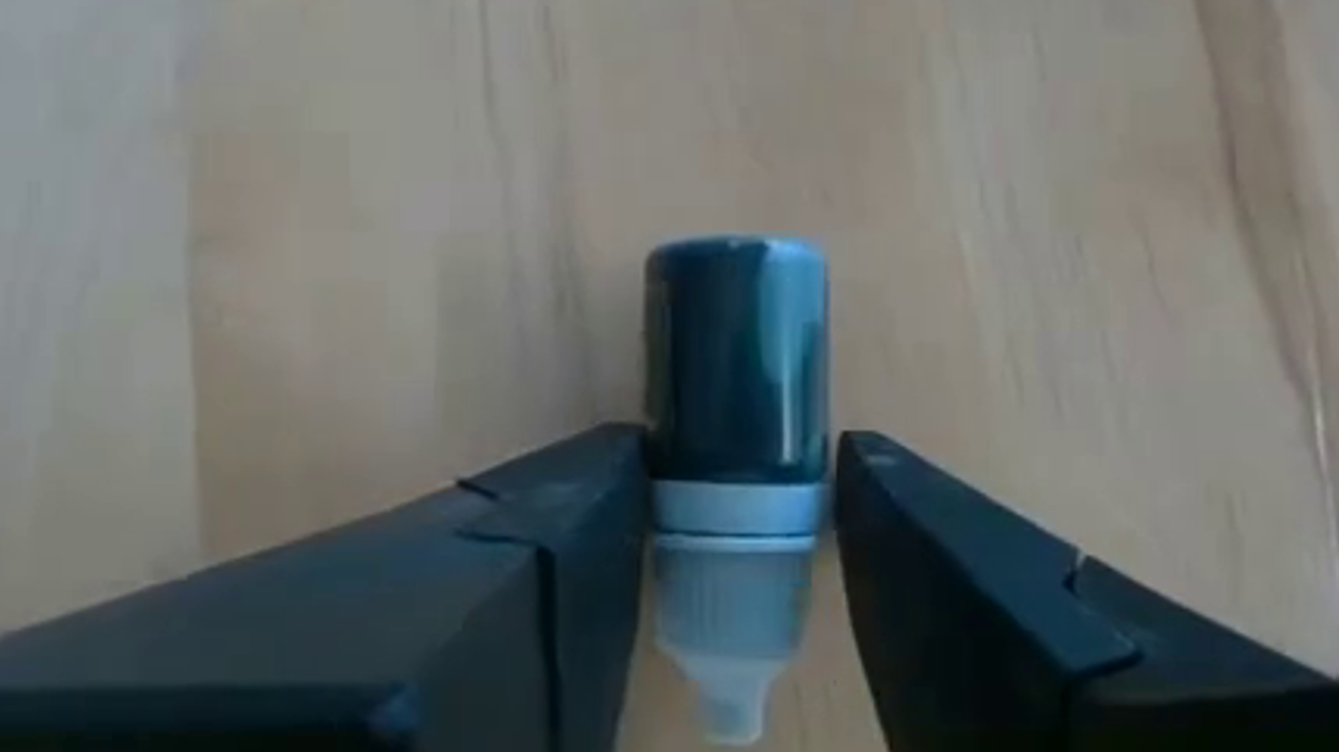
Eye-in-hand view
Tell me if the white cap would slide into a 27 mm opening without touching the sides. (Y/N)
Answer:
Y
